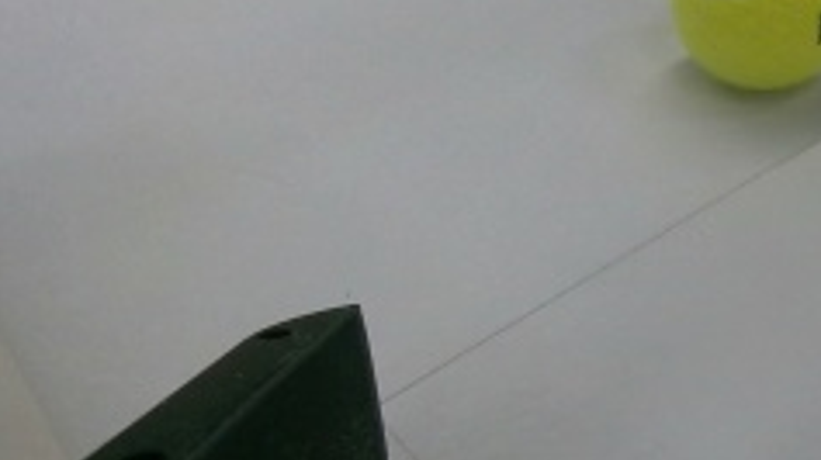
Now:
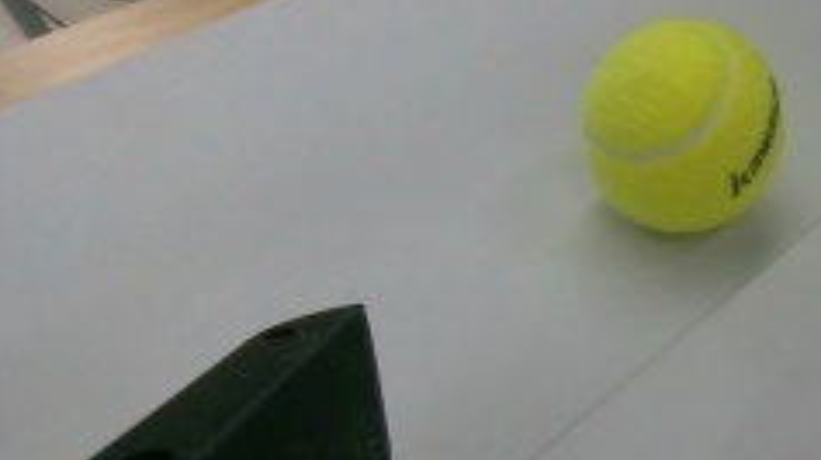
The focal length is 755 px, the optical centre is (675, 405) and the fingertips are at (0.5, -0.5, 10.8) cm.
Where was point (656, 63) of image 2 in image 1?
out of view
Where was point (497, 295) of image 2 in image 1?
[572, 131]
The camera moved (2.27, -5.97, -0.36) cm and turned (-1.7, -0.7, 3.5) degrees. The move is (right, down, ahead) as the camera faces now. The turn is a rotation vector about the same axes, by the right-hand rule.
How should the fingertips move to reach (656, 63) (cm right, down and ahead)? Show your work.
In image 1: out of view, so can't triangulate
Estimated depth ≈ 21.8 cm
Right of the camera = (x − centre x) × depth / focal length = (656 − 675) × 21.8 / 755 = -0.5 cm
Down from the camera = (y − centre y) × depth / focal length = (63 − 405) × 21.8 / 755 = -9.9 cm
From the fingertips = (right, down, depth) − fingertips = (-0.5, -9.9, 21.8) − (0.5, -0.5, 10.8) = (-1.0, -9.4, 11.0) cm
Between the fingers? no
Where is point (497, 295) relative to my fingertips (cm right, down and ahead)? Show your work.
In image 1: (572, 131)
Lens distortion: small
Corrected for the turn = (572, 131) rotated by (1.7, 0.7, -3.5) degrees = (563, 112)
Shift in y = 112 − 295 = -183 px
Pixels from centre = 112 − 405 = -293 px
Depth = (focal length × move down − pixels from centre × move ahead) / shift = (755 × (-5.97) − (-293) × (-0.36)) / (-183) = (-4507.35 − 105.48) / (-183) = -4612.83 / (-183) = 25.2 cm
Right of the camera = (x − centre x) × depth / focal length = (497 − 675) × 25.2 / 755 = -5.9 cm
Down from the camera = (y − centre y) × depth / focal length = (295 − 405) × 25.2 / 755 = -3.7 cm
From the fingertips = (right, down, depth) − fingertips = (-5.9, -3.7, 25.2) − (0.5, -0.5, 10.8) = (-6.4, -3.2, 14.4) cm
Between the fingers? no
